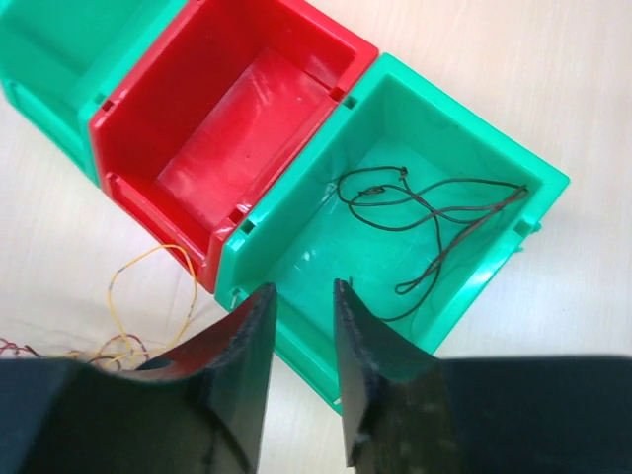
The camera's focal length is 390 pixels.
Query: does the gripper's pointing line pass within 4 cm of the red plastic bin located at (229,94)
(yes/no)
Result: no
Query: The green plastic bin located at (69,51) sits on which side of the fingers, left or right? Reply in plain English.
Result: To grasp the green plastic bin located at (69,51), the jaws have to slide left.
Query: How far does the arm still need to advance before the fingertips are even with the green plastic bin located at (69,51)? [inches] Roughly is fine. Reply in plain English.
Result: Along the gripper's pointing direction, the green plastic bin located at (69,51) lies ahead of the fingertips by 9 in.
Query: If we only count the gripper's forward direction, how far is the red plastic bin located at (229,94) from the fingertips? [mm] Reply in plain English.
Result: Measured along the approach axis, the fingertips are short of the red plastic bin located at (229,94) by 208 mm.
